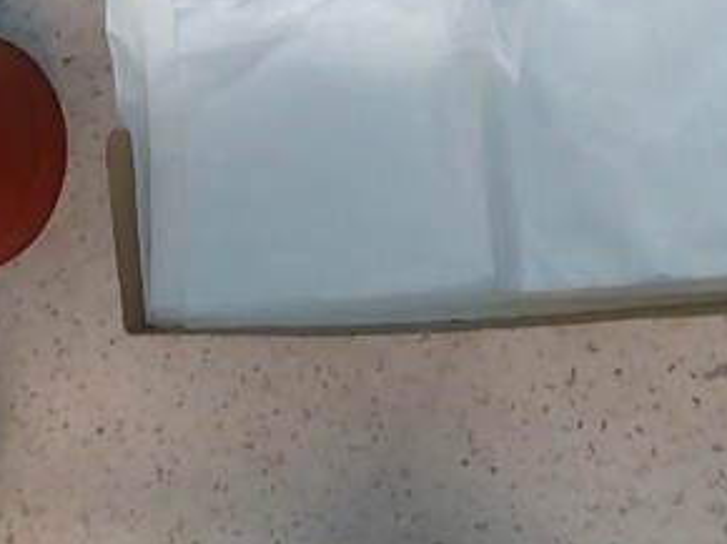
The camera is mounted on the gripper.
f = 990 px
distance from camera to the spot at (344, 144)? Answer in centimetres.
Answer: The depth is 27.5 cm.
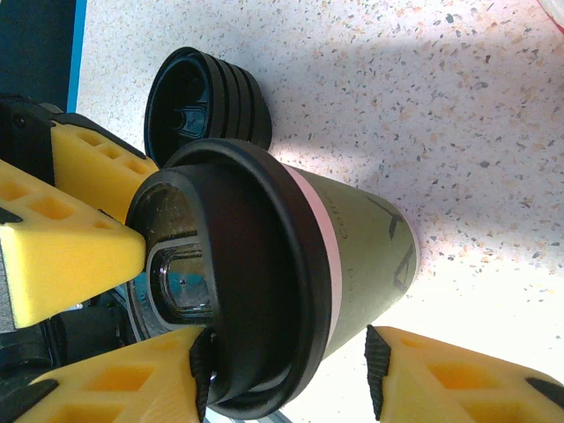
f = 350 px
distance from camera to the spot at (119, 321)? Answer in centimetres.
Answer: The depth is 38.1 cm.
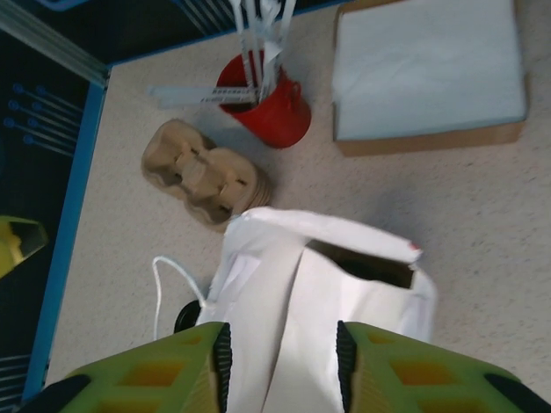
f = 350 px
distance from camera to the spot at (415, 103)? Answer in centimetres.
Answer: The depth is 41.2 cm.
